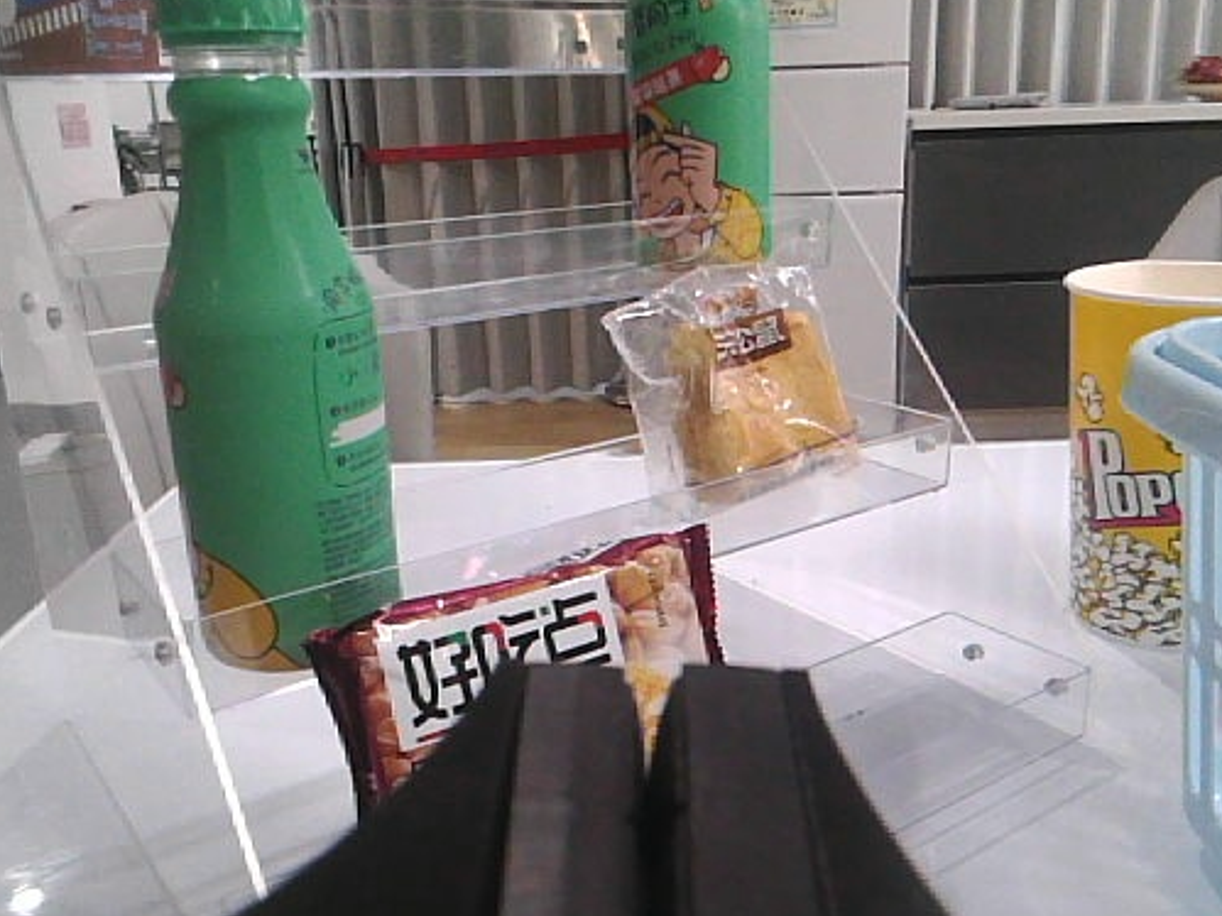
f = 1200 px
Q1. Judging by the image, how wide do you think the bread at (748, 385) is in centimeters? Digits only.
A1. 9.2

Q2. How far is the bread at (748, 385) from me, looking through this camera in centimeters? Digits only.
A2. 50.4

